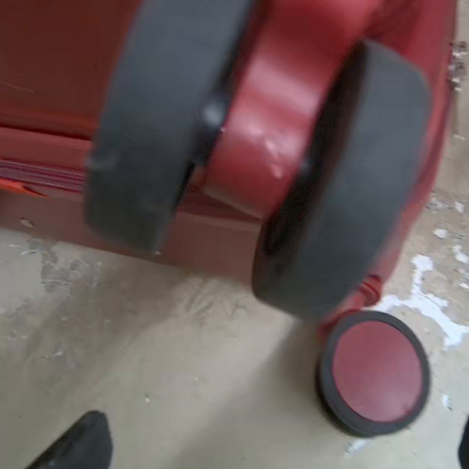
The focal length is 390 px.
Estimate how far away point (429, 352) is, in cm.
24.4
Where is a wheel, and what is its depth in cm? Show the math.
Location: (372, 369)
Endpoints: (316, 383), (428, 362)
Size in the image = sqrt((428 - 316)**2 + (383 - 362)**2) = 114 px
Real size ~ 5.7 cm
Distance from the camera = focal length * real size / size in the image = 390 * 5.7 / 114 = 19.5 cm
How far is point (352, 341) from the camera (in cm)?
20.3
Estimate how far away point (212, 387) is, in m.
0.246
